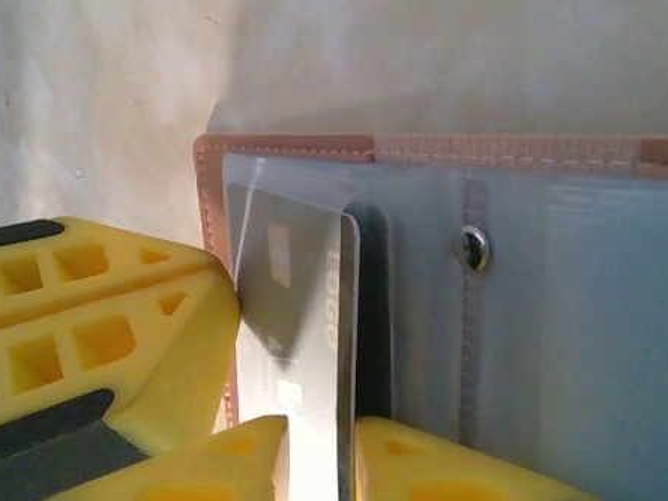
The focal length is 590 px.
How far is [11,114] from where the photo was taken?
0.219 m

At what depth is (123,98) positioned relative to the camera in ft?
0.528

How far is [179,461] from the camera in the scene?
0.246ft

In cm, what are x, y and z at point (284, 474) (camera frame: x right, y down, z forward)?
(-0.7, 3.3, 8.9)

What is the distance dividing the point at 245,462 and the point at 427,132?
0.059m

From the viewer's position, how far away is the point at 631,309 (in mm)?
77

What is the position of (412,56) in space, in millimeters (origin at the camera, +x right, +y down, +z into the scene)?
(13, -32, 97)

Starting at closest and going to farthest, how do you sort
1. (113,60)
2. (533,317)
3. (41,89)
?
(533,317) → (113,60) → (41,89)

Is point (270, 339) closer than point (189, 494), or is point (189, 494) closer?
point (189, 494)

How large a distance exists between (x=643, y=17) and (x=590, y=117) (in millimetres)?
14

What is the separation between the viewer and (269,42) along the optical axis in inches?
4.66

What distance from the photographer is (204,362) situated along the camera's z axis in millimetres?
117

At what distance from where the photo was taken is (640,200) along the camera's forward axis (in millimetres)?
74

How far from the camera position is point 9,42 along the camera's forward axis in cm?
20.4

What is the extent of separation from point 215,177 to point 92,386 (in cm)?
5.9

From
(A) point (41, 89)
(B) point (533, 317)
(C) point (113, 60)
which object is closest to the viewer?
(B) point (533, 317)

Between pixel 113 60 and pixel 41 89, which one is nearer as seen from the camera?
pixel 113 60

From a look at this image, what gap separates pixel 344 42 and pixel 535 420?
71 millimetres

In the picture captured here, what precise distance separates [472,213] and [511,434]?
3.6 centimetres

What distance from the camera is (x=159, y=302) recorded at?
0.380ft

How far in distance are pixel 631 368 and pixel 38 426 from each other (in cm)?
8.7

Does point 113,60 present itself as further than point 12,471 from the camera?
Yes

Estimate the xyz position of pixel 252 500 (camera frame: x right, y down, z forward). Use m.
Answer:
(-0.009, 0.028, 0.066)
